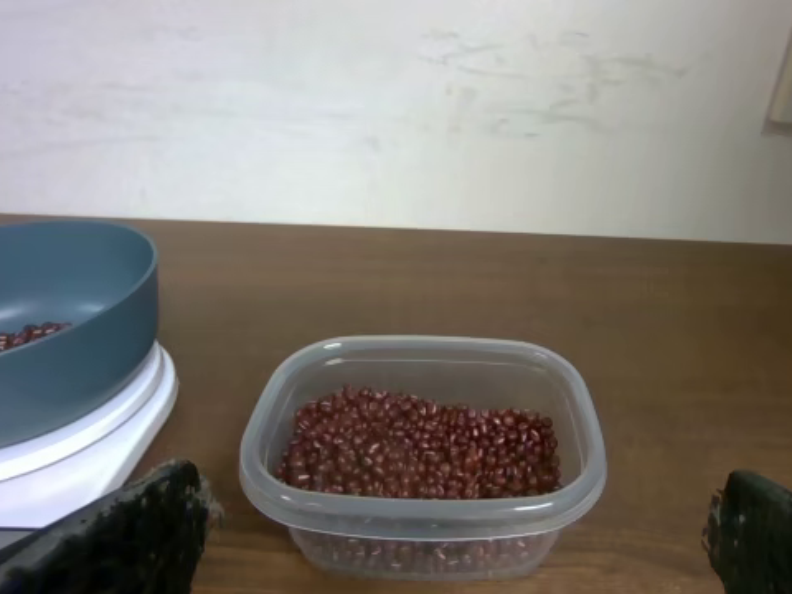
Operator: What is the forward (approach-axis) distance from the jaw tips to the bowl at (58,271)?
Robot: approximately 25.6 centimeters
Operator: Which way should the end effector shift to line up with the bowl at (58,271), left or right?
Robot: left
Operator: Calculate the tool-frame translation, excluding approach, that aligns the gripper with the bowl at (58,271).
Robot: 27.4 centimeters to the left / 6.1 centimeters down
